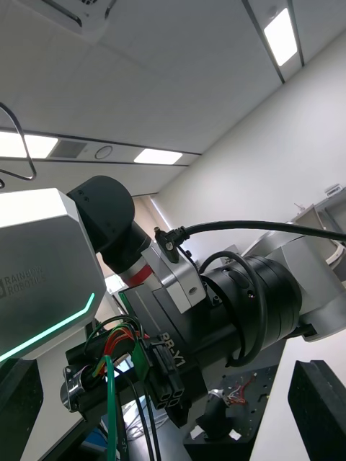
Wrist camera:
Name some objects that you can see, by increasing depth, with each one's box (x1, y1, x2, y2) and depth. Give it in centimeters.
- white ceiling air conditioner: [17, 0, 116, 42]; 175.0 cm
- white ceiling light panel: [0, 132, 58, 158]; 242.4 cm
- white ceiling light panel: [264, 8, 298, 66]; 328.4 cm
- white ceiling light panel: [134, 148, 182, 165]; 416.2 cm

